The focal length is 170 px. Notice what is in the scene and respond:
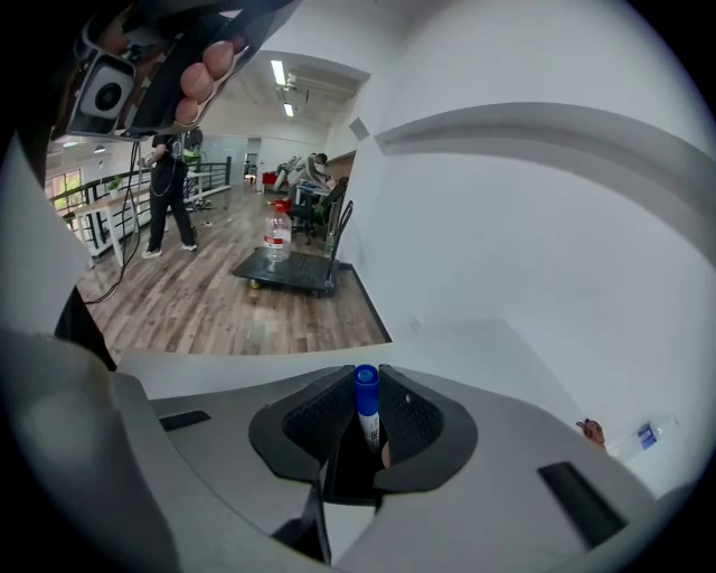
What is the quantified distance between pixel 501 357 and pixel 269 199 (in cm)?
472.1

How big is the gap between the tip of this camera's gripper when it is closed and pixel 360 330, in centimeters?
97.6

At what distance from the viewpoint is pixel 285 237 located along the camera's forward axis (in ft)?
4.016

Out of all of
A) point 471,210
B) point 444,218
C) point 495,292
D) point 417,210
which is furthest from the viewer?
point 417,210

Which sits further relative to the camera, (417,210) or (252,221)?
(252,221)

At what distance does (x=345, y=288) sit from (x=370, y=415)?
1.306 meters

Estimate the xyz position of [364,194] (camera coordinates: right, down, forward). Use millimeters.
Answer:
(8, -756, 1318)

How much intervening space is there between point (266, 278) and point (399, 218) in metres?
0.985

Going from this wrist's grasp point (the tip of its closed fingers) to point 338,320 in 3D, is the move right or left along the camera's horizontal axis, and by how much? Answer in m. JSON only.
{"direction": "left", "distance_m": 0.154}

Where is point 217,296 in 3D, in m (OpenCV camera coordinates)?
(-1.017, 0.082, 0.966)

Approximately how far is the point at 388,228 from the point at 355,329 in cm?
71.4

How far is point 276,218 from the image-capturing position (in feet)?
3.693

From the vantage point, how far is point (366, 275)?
141.3 centimetres

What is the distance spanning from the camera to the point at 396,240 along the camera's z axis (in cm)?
105.0

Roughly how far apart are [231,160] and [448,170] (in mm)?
5469

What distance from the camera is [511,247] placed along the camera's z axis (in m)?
0.449

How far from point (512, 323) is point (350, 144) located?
8.023ft

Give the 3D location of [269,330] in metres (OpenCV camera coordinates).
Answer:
(-0.543, 0.268, 0.884)

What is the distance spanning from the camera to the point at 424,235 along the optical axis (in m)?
0.828

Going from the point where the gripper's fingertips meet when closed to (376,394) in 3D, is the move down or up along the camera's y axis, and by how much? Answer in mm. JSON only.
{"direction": "down", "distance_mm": 18}

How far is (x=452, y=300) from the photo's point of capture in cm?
67.2

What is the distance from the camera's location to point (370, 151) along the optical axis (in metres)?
1.137

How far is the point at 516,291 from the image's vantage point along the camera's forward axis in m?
0.435

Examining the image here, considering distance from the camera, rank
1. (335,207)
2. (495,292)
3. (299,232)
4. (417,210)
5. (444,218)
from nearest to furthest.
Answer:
1. (495,292)
2. (444,218)
3. (417,210)
4. (335,207)
5. (299,232)

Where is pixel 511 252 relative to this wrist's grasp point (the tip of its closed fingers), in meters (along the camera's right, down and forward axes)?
(0.500, -0.159, 0.344)

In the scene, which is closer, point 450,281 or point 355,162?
point 450,281

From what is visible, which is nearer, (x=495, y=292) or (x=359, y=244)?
(x=495, y=292)
